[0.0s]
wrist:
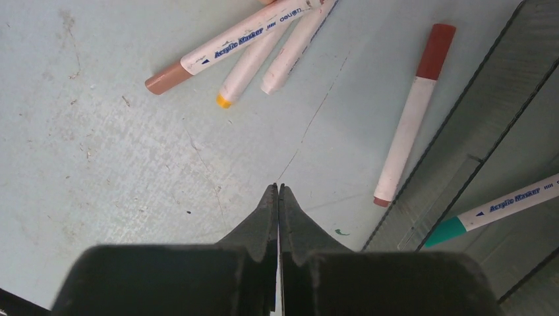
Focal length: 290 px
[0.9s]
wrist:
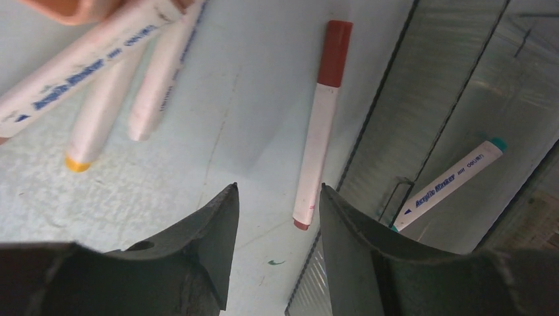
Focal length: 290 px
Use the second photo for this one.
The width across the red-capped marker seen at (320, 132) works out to 12 mm.
